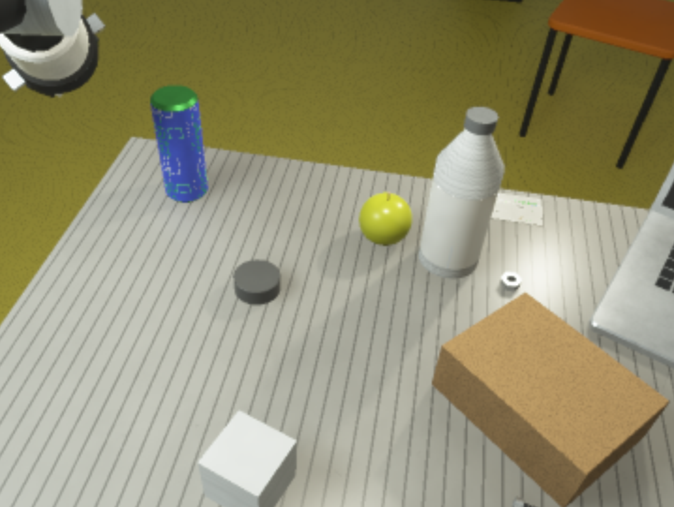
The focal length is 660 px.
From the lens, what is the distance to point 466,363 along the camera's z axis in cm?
58.2

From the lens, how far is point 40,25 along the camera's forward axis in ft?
1.56

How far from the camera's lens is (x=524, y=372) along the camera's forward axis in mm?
578

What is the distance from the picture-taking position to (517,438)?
0.56m

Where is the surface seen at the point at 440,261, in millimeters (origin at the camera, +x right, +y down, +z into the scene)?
(115, 11, 735)

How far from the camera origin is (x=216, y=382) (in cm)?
62.6

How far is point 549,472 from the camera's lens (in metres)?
0.54

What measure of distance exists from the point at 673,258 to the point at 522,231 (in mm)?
170

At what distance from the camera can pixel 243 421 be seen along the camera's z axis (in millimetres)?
532

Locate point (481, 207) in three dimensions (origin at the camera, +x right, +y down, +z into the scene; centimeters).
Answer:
(14.8, -4.5, 68.1)

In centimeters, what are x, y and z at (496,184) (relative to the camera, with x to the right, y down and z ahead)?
(16.0, -6.7, 67.0)

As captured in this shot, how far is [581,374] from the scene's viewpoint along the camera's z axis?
0.58 meters

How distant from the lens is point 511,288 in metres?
0.73
